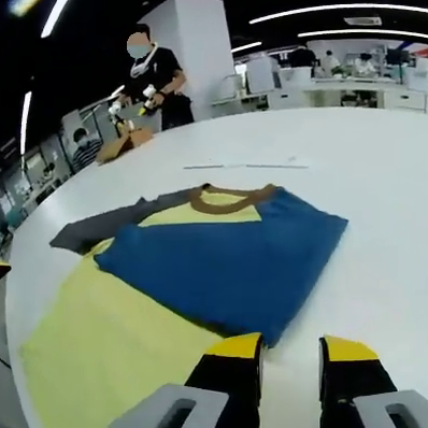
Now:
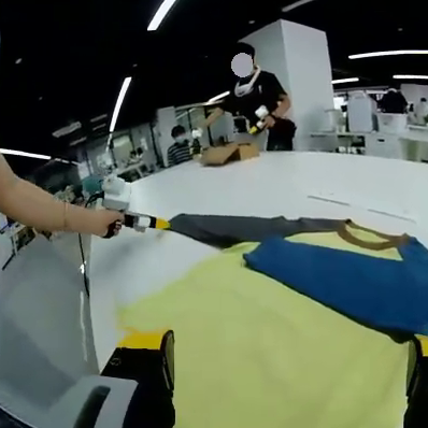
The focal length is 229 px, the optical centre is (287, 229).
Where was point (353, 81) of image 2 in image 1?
[256, 45]
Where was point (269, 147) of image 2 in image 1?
[164, 127]
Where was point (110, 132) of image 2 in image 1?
[21, 155]
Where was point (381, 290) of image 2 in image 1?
[231, 271]
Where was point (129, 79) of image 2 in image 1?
[29, 93]
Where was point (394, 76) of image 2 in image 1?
[299, 35]
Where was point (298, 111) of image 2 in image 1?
[196, 83]
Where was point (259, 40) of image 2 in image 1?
[155, 19]
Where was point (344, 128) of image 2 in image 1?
[245, 91]
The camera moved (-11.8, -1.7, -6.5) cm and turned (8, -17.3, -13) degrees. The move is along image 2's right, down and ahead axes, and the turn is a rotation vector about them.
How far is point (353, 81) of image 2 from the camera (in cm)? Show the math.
In image 1: (256, 45)
Lens distortion: too large to triangulate
Estimated depth ≈ 502.0 cm
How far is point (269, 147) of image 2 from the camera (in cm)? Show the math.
In image 1: (164, 127)
Lens distortion: too large to triangulate
Estimated depth ≈ 158.5 cm
